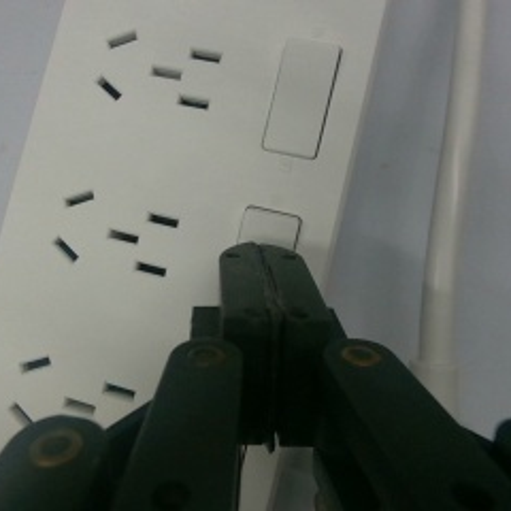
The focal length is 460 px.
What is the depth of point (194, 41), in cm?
12.0
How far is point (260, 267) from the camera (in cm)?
9.0
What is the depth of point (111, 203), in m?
0.120
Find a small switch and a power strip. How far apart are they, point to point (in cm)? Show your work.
Small switch: pixel (309, 62), depth ≈ 11.6 cm
Power strip: pixel (192, 139), depth ≈ 11.9 cm
Offset across the image ≈ 3.5 cm
Depth offset = 11.9 - 11.6 = 0.3 cm
Total distance = √(offset across the image² + depth offset²) = √(3.5² + 0.3²) = 3.5 cm
